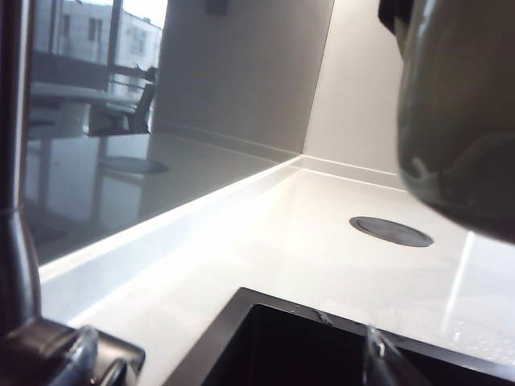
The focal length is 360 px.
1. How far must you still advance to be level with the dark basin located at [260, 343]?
198 millimeters.
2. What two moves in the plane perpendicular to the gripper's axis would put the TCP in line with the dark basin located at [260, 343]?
Right: 3 millimeters / down: 248 millimeters.
